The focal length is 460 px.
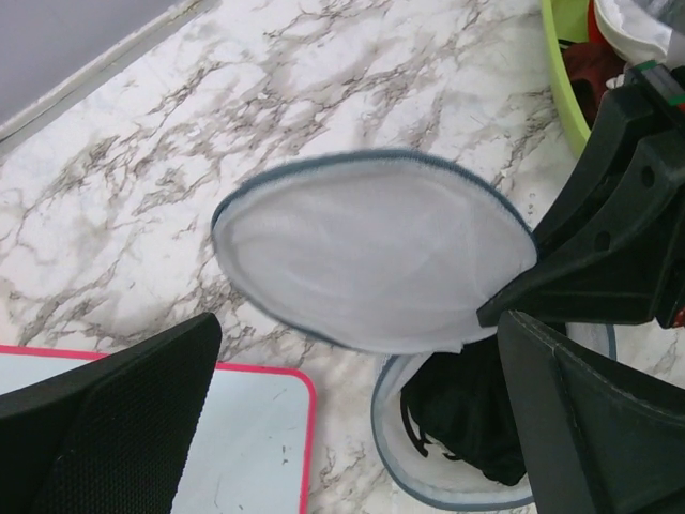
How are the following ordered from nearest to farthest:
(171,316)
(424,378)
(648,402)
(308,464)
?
(648,402) < (424,378) < (308,464) < (171,316)

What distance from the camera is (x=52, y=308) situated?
19.86 inches

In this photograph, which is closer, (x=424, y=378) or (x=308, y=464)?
(x=424, y=378)

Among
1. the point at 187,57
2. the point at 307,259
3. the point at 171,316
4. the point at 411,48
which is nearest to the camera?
the point at 307,259

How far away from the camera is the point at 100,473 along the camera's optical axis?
8.7cm

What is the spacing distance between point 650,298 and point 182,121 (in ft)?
1.636

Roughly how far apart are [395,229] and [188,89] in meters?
0.450

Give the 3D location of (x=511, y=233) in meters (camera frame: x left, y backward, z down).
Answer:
(-0.072, -0.194, -0.010)

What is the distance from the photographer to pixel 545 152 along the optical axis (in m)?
0.466

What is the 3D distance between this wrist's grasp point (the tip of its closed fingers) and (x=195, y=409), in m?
0.054

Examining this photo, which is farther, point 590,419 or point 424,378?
point 424,378

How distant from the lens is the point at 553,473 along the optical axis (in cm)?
10.0

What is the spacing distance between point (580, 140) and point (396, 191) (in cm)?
31.3

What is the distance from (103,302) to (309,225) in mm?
398

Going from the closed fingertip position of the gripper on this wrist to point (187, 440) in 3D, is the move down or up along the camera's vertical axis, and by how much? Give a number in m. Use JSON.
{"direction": "down", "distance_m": 0.029}

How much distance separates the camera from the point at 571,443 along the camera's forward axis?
0.299 feet

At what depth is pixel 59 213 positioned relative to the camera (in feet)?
1.748

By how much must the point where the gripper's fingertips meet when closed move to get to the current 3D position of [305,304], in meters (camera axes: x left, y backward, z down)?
(0.022, -0.068, 0.002)

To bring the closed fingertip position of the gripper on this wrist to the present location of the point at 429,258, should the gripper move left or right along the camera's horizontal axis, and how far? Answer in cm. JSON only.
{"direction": "right", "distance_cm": 3.3}

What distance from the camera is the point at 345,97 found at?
1.695 ft

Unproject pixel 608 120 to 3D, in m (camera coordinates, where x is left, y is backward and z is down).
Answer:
(-0.102, -0.169, -0.052)

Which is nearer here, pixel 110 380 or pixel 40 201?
pixel 110 380

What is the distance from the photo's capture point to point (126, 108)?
55.5cm

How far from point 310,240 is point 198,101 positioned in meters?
0.423

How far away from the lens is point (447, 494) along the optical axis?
0.315 m

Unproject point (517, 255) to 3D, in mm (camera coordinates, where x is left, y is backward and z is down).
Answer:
(-79, -203, -1)

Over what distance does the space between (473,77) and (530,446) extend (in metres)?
0.466
